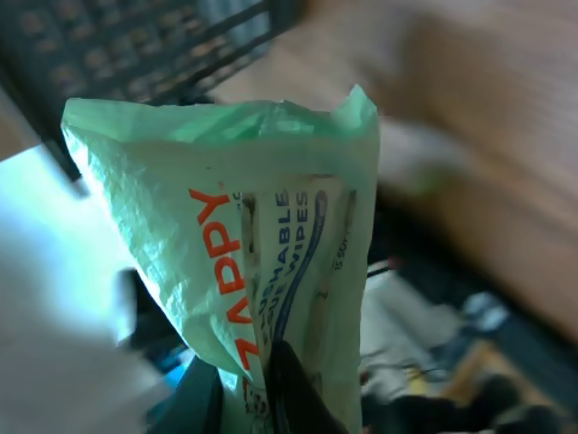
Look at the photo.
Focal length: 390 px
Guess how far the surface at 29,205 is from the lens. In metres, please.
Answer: about 2.23 m
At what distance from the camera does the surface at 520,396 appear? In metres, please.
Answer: about 0.39 m
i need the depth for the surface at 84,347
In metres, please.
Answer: about 2.95 m
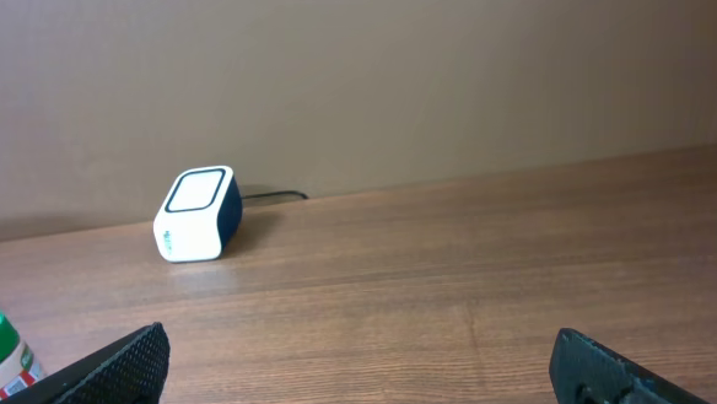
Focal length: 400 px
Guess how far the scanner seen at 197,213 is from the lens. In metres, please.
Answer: about 0.51 m
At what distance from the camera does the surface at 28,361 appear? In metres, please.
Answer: about 0.33 m
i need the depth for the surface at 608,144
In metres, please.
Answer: about 0.60 m
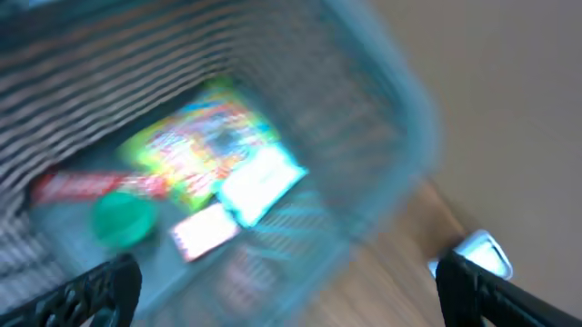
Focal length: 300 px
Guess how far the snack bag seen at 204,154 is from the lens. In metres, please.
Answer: about 0.44 m
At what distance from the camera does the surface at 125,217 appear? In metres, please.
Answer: about 0.33 m
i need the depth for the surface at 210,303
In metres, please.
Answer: about 0.42 m
